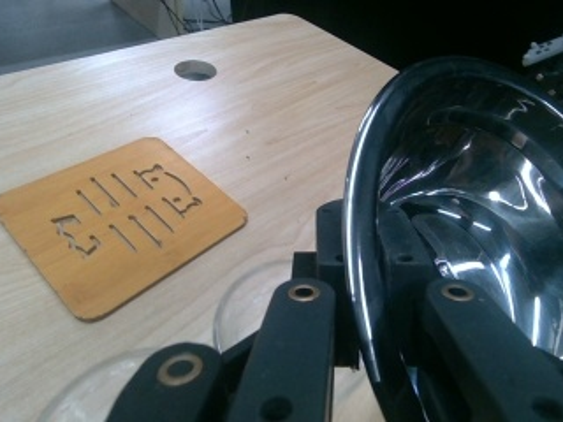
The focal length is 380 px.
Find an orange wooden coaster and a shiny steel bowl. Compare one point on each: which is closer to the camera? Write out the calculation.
Orange wooden coaster: pixel (109, 222), depth ≈ 28.8 cm
Shiny steel bowl: pixel (479, 160), depth ≈ 18.3 cm
Depths: 18.3 < 28.8
Closer to the camera: shiny steel bowl
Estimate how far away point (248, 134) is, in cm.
39.4
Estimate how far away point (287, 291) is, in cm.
7.4
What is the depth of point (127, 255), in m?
0.272
